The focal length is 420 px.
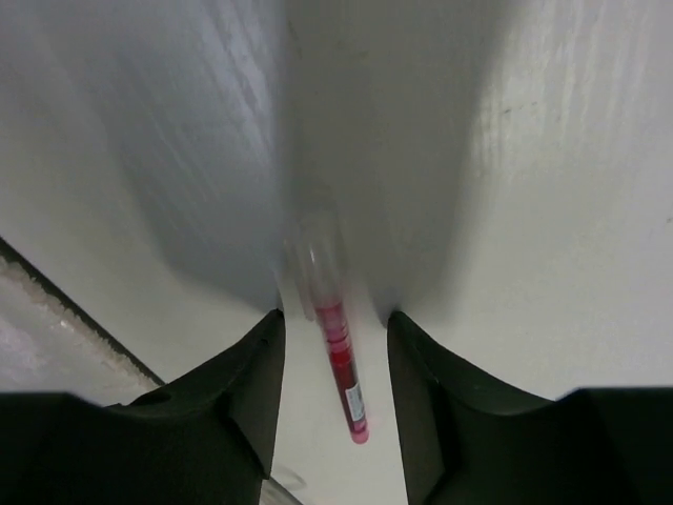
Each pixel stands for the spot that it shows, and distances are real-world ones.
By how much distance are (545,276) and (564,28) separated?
0.07 metres

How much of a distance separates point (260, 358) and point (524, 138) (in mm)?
81

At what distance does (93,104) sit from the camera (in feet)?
0.32

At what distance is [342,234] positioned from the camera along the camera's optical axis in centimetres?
12.2

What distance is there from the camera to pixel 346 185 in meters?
0.11

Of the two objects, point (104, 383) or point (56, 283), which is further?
point (104, 383)

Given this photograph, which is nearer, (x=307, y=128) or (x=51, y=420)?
(x=51, y=420)

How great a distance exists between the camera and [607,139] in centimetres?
9.6

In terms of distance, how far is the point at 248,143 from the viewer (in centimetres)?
10.3

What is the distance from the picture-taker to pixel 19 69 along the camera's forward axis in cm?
9.4

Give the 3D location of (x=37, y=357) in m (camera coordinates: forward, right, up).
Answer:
(0.186, -0.139, -0.045)

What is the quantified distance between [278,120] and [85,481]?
8.2 cm

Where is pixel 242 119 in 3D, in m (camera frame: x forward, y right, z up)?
(0.099, -0.024, 0.033)

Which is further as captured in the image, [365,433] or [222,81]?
[365,433]

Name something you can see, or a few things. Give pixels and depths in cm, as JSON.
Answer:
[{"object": "worktop", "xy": [546, 210], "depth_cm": 11.1}, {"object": "red pen", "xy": [339, 357], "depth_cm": 15.6}]

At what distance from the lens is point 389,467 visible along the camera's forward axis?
0.25 meters

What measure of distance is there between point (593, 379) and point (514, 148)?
11.9cm

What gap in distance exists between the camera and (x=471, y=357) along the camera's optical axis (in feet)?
0.53
